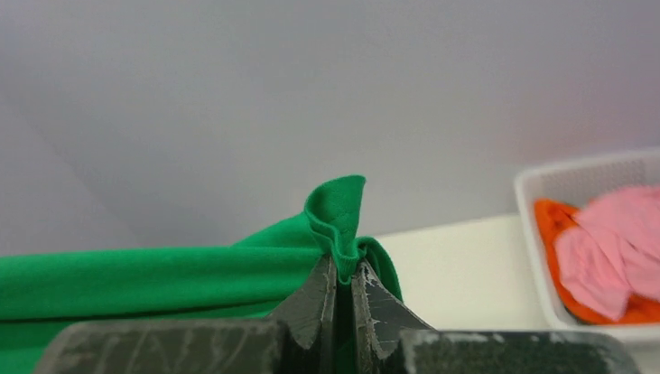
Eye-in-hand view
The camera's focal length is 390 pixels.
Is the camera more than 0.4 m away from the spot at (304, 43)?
Yes
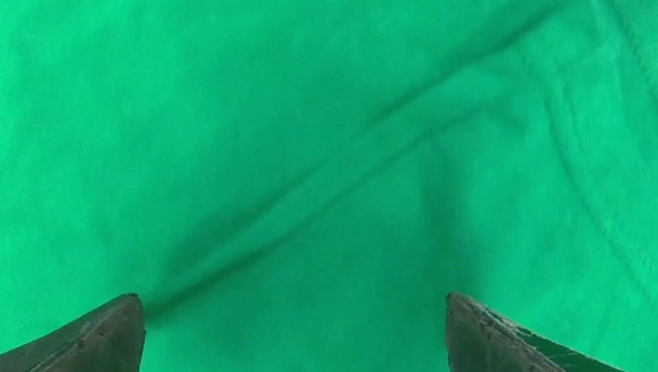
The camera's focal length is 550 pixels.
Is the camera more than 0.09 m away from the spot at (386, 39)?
Yes
